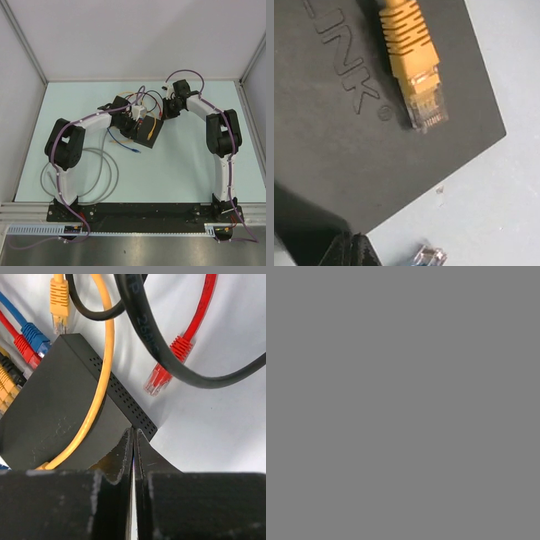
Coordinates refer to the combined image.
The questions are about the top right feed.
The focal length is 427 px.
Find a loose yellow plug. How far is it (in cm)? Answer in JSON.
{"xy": [411, 52], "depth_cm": 13.6}
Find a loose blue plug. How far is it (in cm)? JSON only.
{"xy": [422, 264], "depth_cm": 20.0}
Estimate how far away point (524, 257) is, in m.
0.237
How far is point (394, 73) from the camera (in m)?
0.143
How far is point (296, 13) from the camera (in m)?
0.126
